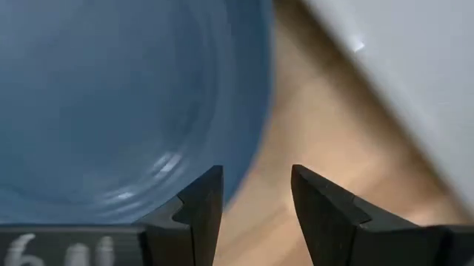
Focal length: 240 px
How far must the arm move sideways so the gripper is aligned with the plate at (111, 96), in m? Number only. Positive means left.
0.085
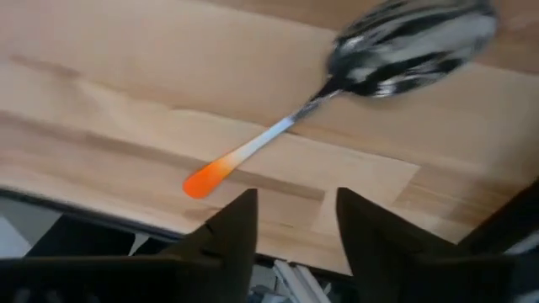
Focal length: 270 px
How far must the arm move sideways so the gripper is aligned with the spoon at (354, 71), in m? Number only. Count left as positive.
-0.024
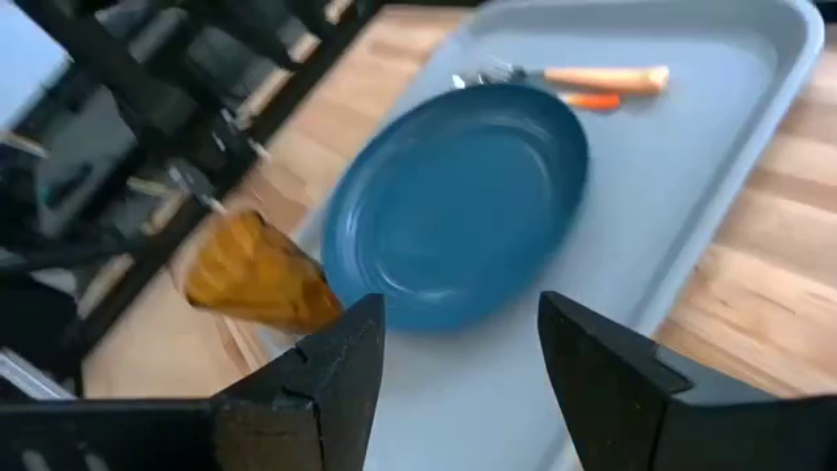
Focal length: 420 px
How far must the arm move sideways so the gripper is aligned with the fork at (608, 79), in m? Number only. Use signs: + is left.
-0.145
